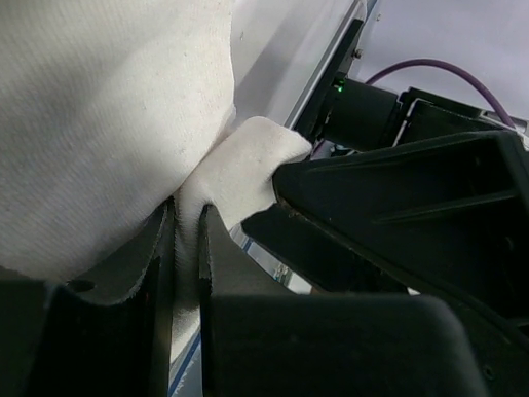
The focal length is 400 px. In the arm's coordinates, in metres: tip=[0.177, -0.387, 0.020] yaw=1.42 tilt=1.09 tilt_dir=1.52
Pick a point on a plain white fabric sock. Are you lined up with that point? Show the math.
Plain white fabric sock: pixel (55, 72)
Spot straight below the gripper: (189, 210)
Gap right in the image ≈ -0.032 m
Gap up in the image ≈ 0.074 m
Image right, in the arm's axes = (cos(yaw), sin(yaw)) = (cos(1.42), sin(1.42)) = (0.150, 0.989)
Image up, in the arm's axes = (-sin(yaw), cos(yaw)) = (-0.989, 0.150)
Move = gap right · image right + gap up · image up = -0.032 · (0.150, 0.989) + 0.074 · (-0.989, 0.150) = (-0.078, -0.021) m
Goal = tip + move = (0.177, -0.387) + (-0.078, -0.021) = (0.099, -0.408) m
Length of the move = √((-0.078)² + (-0.021)²) = 0.081 m
Lined up (within 0.02 m)? 0.081 ≥ 0.02, so no
